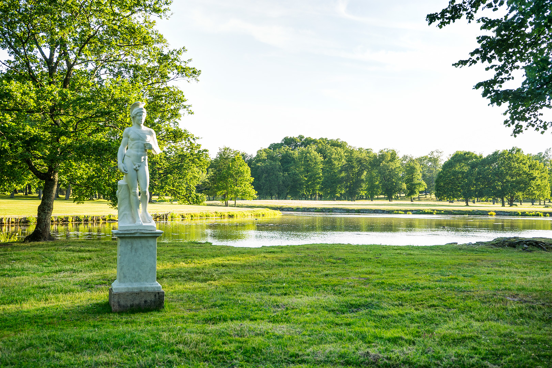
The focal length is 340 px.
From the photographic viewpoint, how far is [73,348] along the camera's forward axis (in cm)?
429

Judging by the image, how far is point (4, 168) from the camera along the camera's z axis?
13.6m

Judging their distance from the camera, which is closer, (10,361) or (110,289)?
(10,361)

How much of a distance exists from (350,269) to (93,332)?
6882mm

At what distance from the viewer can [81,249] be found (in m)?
13.4

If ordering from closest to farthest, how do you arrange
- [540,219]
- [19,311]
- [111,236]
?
1. [19,311]
2. [111,236]
3. [540,219]

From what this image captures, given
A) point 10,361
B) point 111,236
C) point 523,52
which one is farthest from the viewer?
point 111,236

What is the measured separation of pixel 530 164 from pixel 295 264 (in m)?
78.8

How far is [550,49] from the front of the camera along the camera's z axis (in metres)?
6.67

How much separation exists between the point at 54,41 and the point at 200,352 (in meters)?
15.5

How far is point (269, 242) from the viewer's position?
19719 millimetres

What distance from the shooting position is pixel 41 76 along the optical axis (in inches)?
577

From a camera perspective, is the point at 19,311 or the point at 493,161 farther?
the point at 493,161

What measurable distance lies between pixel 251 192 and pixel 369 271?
53631 millimetres

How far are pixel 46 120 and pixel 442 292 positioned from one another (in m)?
15.4

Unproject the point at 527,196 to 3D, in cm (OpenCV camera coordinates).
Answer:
(5055, 243, 6869)

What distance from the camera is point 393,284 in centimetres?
775

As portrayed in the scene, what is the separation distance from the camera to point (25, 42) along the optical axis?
1448 cm

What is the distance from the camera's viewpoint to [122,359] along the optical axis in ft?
13.1

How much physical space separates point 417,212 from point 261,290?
178ft

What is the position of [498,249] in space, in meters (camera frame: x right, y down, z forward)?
(9.01, 2.64, 13.85)

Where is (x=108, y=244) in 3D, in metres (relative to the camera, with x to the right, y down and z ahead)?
(-7.52, 2.73, 15.38)

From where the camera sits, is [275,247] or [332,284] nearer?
[332,284]
